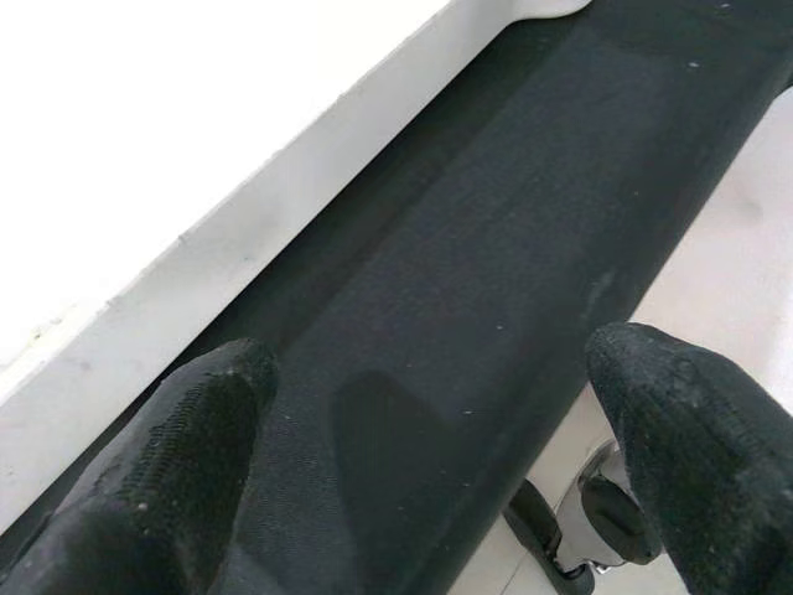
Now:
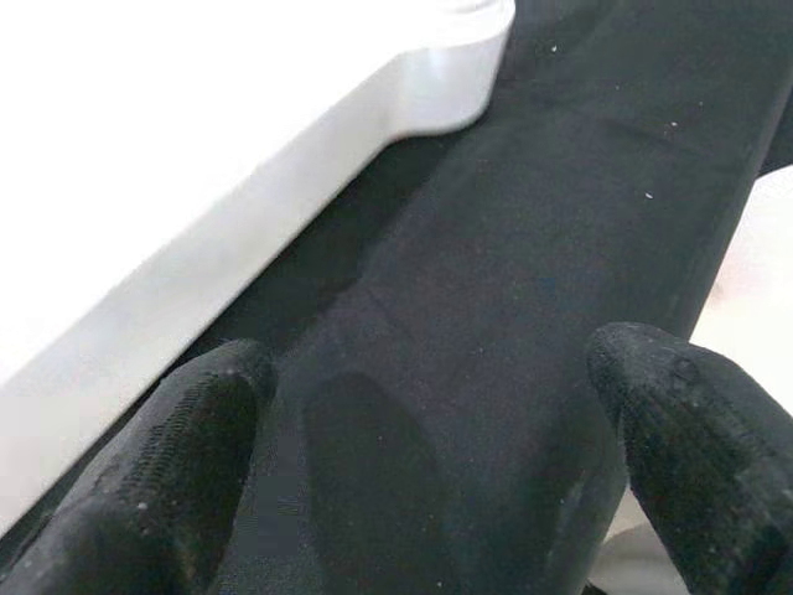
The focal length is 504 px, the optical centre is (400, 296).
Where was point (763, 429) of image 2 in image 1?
on the gripper
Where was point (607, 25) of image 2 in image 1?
out of view
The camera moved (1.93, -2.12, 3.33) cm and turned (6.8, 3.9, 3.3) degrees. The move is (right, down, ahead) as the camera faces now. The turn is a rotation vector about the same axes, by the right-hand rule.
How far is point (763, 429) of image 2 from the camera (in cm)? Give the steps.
Match in image 1: it moves with the camera, so can't triangulate
Depth ≈ 6.2 cm
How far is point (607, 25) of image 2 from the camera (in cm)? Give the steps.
Match in image 1: out of view, so can't triangulate
Depth ≈ 24.3 cm
